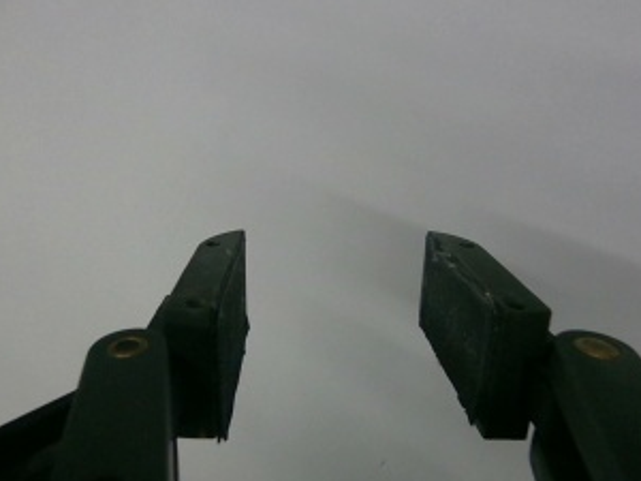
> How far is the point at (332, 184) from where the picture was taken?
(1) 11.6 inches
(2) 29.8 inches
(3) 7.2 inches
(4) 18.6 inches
3
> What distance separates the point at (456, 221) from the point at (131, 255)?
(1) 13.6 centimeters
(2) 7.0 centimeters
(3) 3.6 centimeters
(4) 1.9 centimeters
1
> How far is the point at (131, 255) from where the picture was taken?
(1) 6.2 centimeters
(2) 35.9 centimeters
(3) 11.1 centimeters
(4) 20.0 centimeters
4
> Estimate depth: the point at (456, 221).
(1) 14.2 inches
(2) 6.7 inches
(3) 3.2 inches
2
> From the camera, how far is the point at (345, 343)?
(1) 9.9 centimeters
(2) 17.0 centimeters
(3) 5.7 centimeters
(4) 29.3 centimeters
2
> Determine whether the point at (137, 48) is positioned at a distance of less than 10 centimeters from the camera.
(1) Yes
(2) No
2
